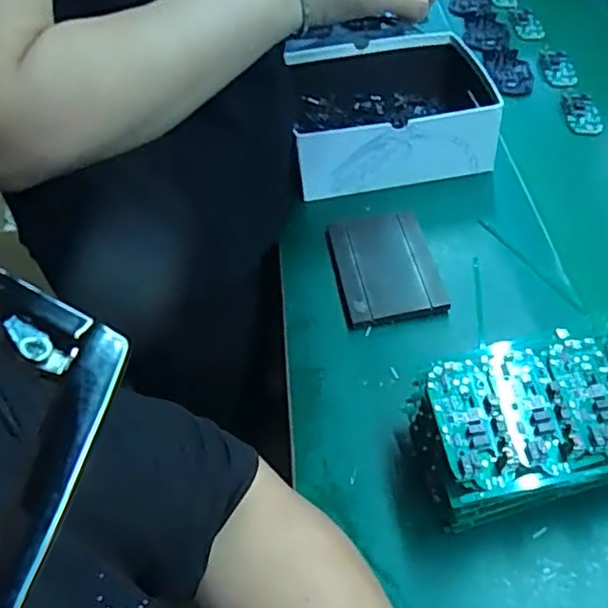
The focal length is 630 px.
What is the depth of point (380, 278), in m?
0.65
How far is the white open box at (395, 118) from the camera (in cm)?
76.4
